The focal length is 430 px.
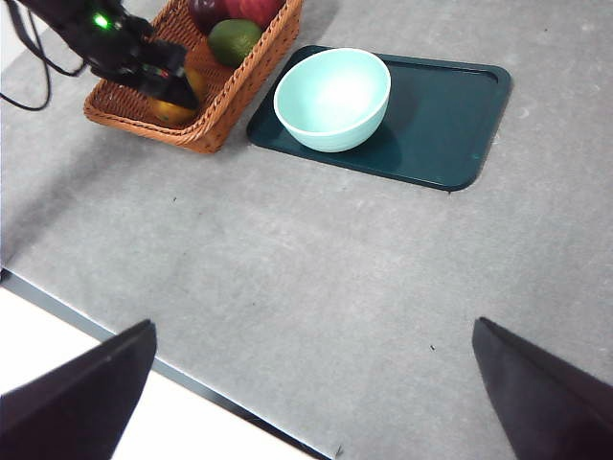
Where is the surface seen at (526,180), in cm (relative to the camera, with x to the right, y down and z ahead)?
(19.6, -4.5, 40.1)

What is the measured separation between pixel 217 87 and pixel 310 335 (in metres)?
0.352

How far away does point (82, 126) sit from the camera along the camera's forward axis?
0.601 metres

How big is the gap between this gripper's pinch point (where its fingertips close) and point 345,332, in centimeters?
25.6

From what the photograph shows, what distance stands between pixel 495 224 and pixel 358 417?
0.203 meters

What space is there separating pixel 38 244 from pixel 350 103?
1.305 ft

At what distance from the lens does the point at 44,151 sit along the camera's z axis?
1.950ft

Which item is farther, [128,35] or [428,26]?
[428,26]

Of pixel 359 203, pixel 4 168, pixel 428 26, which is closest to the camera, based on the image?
pixel 359 203

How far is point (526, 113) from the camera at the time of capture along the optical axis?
0.436m

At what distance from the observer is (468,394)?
326mm

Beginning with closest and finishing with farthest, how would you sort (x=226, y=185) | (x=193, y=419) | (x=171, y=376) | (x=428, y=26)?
1. (x=193, y=419)
2. (x=171, y=376)
3. (x=226, y=185)
4. (x=428, y=26)

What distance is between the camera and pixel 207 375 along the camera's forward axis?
1.253 feet

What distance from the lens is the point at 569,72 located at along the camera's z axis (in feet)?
1.470

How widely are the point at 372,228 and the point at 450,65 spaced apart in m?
0.217

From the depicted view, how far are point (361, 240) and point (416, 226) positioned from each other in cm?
5.2

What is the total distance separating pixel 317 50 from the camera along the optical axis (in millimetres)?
558

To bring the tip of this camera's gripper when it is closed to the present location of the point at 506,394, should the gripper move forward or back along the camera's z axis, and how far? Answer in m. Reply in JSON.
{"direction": "back", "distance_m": 0.018}

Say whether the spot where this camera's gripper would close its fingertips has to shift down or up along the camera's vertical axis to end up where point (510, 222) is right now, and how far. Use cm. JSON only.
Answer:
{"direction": "up", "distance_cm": 3.5}

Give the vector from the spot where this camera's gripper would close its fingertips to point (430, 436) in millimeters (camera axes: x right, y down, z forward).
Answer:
(84, 123, 195)

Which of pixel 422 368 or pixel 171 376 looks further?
pixel 171 376

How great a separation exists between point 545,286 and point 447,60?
0.907 feet

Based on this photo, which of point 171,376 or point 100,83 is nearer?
point 171,376

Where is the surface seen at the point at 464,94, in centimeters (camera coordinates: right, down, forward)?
(16.0, -14.4, 46.3)

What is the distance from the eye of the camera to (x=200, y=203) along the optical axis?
0.481 m

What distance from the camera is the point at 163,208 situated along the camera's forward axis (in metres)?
0.491

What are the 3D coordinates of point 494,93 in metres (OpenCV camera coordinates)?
(0.188, -0.141, 0.452)
